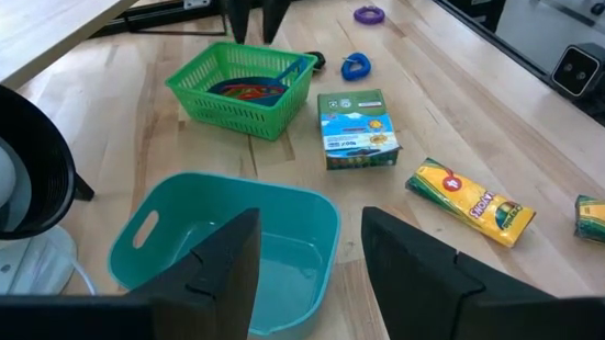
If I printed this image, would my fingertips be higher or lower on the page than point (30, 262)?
higher
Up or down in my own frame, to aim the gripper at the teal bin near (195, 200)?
down
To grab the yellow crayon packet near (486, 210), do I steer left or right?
right
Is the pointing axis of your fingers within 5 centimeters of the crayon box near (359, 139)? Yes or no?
no
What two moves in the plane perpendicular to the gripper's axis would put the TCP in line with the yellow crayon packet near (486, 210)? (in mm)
right 156 millimeters, down 82 millimeters
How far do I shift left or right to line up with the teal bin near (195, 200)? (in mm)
left 84 millimeters
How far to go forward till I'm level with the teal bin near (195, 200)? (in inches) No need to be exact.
7 inches
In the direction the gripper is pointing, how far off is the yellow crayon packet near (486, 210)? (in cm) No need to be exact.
16 centimeters
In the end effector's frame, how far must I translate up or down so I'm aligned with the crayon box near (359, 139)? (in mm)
down 48 millimeters
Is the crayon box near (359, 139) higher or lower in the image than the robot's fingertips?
higher
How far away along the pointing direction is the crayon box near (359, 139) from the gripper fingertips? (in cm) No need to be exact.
24 centimeters
